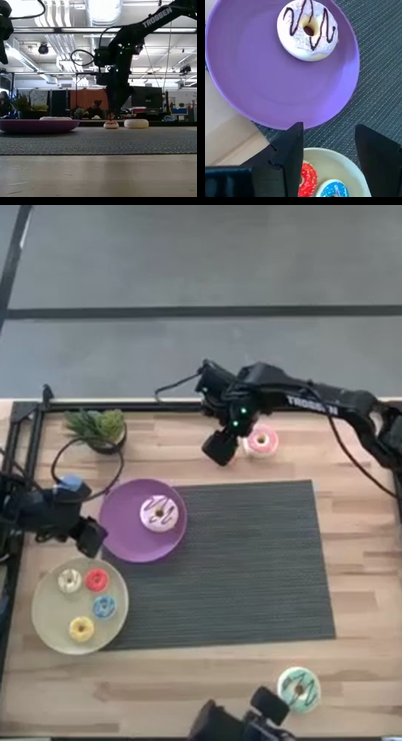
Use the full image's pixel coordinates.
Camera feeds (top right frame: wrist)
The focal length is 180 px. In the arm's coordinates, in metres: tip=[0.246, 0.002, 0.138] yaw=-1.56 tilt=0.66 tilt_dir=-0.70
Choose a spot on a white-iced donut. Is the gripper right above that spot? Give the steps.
White-iced donut: at (306, 28)
Where the gripper would land: (281, 128)
Offset right in the image ≈ 0.028 m
Offset up in the image ≈ 0.130 m
Image right, in the arm's axes = (cos(yaw), sin(yaw)) = (cos(-1.56), sin(-1.56)) = (0.011, -1.000)
Image up, in the arm's axes = (-sin(yaw), cos(yaw)) = (1.000, 0.011)
Move = offset right × image right + offset up × image up = 0.028 × (0.011, -1.000) + 0.130 × (1.000, 0.011) = (0.130, -0.027) m
Goal = tip + move = (0.246, 0.002) + (0.130, -0.027) = (0.376, -0.025) m
Length of the move = √(0.130² + (-0.027)²) = 0.133 m
Lined up (within 0.02 m)? 0.133 ≥ 0.02, so no
